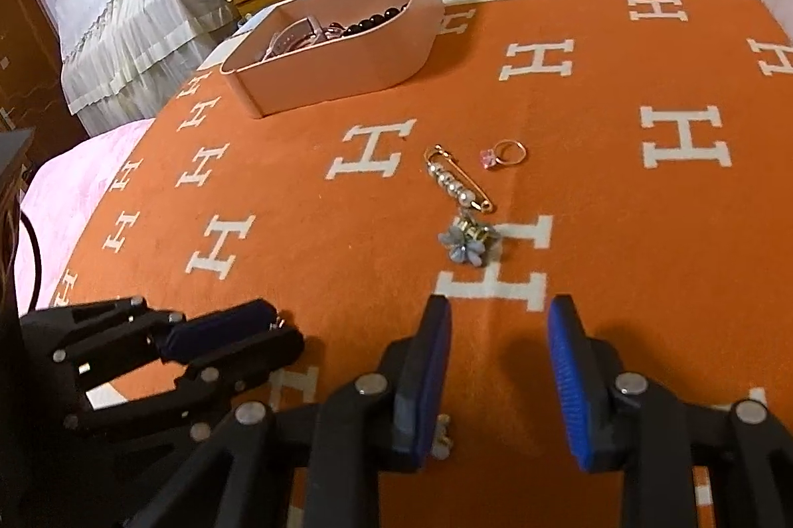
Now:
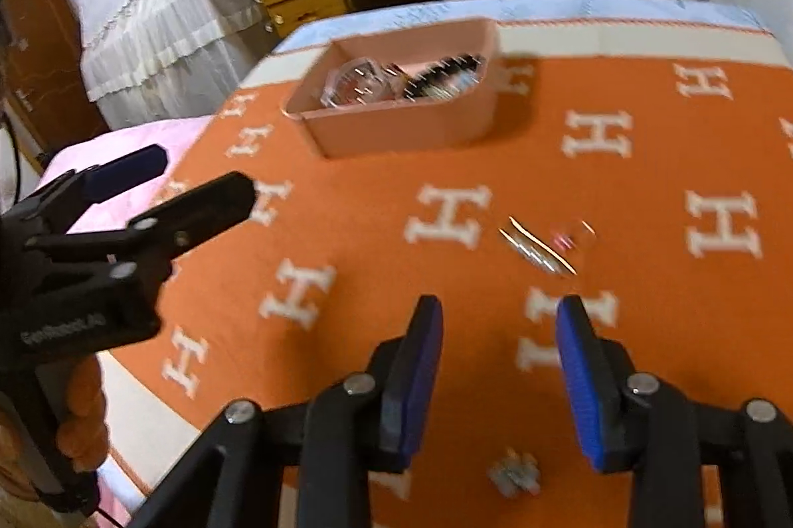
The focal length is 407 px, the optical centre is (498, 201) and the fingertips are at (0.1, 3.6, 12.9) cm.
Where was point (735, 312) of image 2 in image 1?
[704, 226]
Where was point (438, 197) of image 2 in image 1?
[363, 134]
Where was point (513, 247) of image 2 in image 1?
[435, 173]
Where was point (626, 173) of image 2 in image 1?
[567, 92]
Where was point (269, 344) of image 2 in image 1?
[188, 298]
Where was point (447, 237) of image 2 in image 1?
[367, 169]
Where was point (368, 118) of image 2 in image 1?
[295, 61]
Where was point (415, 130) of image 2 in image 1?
[343, 70]
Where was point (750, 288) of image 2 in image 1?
[719, 199]
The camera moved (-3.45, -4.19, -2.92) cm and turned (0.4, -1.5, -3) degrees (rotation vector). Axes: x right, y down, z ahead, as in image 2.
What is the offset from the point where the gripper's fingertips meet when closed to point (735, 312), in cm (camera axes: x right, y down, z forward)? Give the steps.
Match in image 1: (704, 226)
Lens distortion: too large to triangulate
Depth by eye ≈ 18.5 cm
Right of the camera ≈ 12.6 cm
Down from the camera ≈ 5.9 cm
From the fingertips = (right, down, depth) - fingertips = (12.6, 5.9, 18.5) - (0.1, 3.6, 12.9) = (12.5, 2.3, 5.6) cm
Is that point where the fingertips would close? no
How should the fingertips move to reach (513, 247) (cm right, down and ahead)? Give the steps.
Match in image 1: (435, 173)
Lens distortion: small
With the camera's turn undone = (435, 173) rotated by (-0.4, 1.5, 3) degrees = (447, 173)
Disparity in y = 173 - 247 = -74 px
Pixels from centre = 173 - 201 = -28 px
Depth = (focal length · move down - pixels from centre · move ahead) / disparity = (407 · (-4.19) - (-28) · (-2.92)) / (-74) = (-1705.33 - 81.76) / (-74) = -1787.09 / (-74) = 24.1 cm
Right of the camera = (x - centre x) · depth / focal length = (513 - 498) · 24.1 / 407 = 0.9 cm
Down from the camera = (y - centre y) · depth / focal length = (247 - 201) · 24.1 / 407 = 2.7 cm
From the fingertips = (right, down, depth) - fingertips = (0.9, 2.7, 24.1) - (0.1, 3.6, 12.9) = (0.8, -0.9, 11.2) cm
Is that point where the fingertips would close? no
